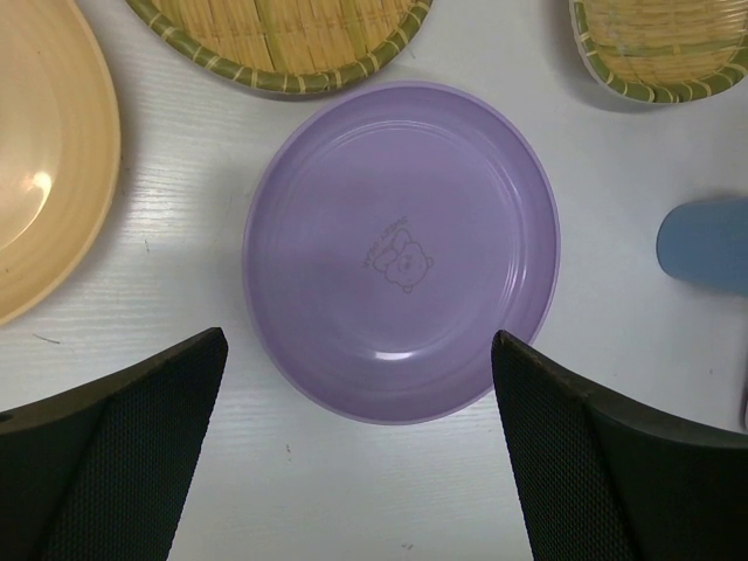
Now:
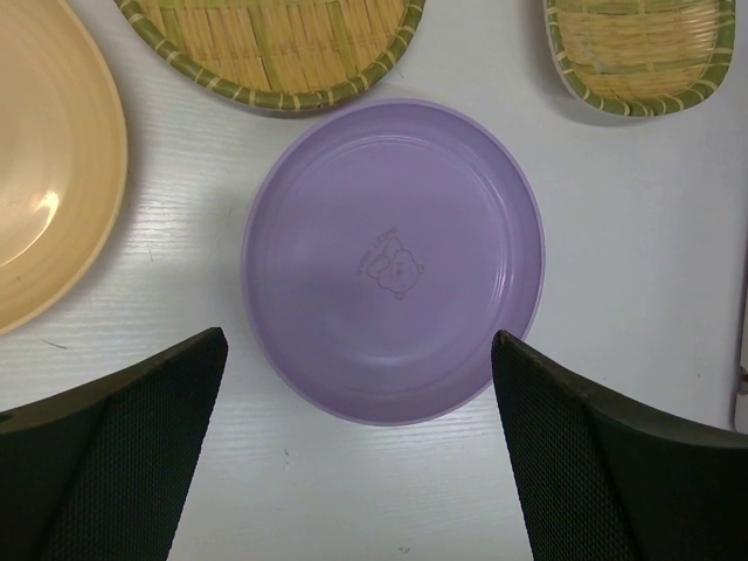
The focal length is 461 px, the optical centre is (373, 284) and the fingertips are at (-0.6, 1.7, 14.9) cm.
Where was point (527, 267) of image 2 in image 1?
[541, 263]
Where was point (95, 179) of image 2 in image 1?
[86, 166]
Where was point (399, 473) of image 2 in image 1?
[403, 471]
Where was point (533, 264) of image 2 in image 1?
[547, 260]
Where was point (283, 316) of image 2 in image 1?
[286, 311]
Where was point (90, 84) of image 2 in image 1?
[79, 62]
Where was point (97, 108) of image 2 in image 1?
[87, 88]
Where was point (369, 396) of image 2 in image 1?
[374, 393]
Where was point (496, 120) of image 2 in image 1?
[512, 106]
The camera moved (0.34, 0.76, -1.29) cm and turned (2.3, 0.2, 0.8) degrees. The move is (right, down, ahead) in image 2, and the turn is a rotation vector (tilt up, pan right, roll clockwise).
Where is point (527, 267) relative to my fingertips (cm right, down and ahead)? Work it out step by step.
Same point in image 1: (541, 263)
Lens distortion: small
Without the rotation = (541, 263) rotated by (-2.3, -0.2, -0.8) degrees = (539, 279)
Disparity in x = 539 − 527 = 12 px
Pixels from centre = 539 − 373 = 166 px
Depth = (focal length × move right − pixels from centre × move ahead) / disparity = (461 × 0.34 − 166 × (-1.29)) / 12 = (156.74 − (-214.14)) / 12 = 370.88 / 12 = 30.9 cm
Right of the camera = (x − centre x) × depth / focal length = (527 − 373) × 30.9 / 461 = 10.3 cm
Down from the camera = (y − centre y) × depth / focal length = (267 − 284) × 30.9 / 461 = -1.1 cm
From the fingertips = (right, down, depth) − fingertips = (10.3, -1.1, 30.9) − (-0.6, 1.7, 14.9) = (10.9, -2.8, 16.0) cm
If I closed now, would that point be between the fingertips? no
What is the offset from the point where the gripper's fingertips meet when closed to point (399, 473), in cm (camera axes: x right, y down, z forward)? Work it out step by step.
Same point in image 1: (403, 471)
Lens distortion: small
Without the rotation = (403, 471) rotated by (-2.3, -0.2, -0.8) degrees = (405, 492)
Disparity in y = 492 − 473 = 19 px
Pixels from centre = 492 − 284 = 208 px
Depth = (focal length × move down − pixels from centre × move ahead) / disparity = (461 × 0.76 − 208 × (-1.29)) / 19 = (350.36 − (-268.32)) / 19 = 618.68 / 19 = 32.6 cm
Right of the camera = (x − centre x) × depth / focal length = (399 − 373) × 32.6 / 461 = 1.8 cm
Down from the camera = (y − centre y) × depth / focal length = (473 − 284) × 32.6 / 461 = 13.4 cm
From the fingertips = (right, down, depth) − fingertips = (1.8, 13.4, 32.6) − (-0.6, 1.7, 14.9) = (2.4, 11.7, 17.7) cm
If I closed now, would that point be between the fingertips? no
